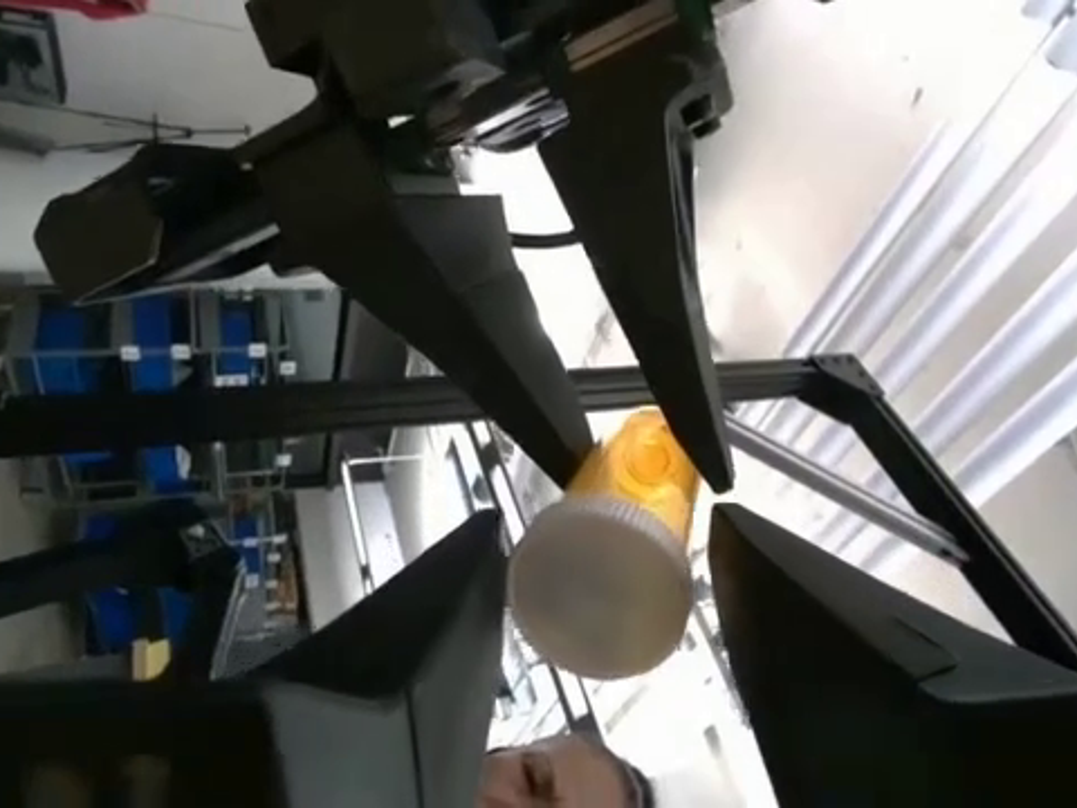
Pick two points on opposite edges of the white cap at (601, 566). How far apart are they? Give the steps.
Actual span ≈ 2.5 cm
Opposite edges: (601, 497), (601, 678)
Span in pixels = 678 − 497 = 181 px
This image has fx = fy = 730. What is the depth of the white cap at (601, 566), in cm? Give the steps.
Depth = focal length × actual span / span in pixels = 730 × 2.5 / 181 = 10.1 cm
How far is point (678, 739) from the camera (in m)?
2.528
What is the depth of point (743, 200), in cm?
231.5
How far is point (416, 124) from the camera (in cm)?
14.2
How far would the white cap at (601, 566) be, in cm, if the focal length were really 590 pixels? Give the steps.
Depth = focal length × actual span / span in pixels = 590 × 2.5 / 181 = 8.1 cm
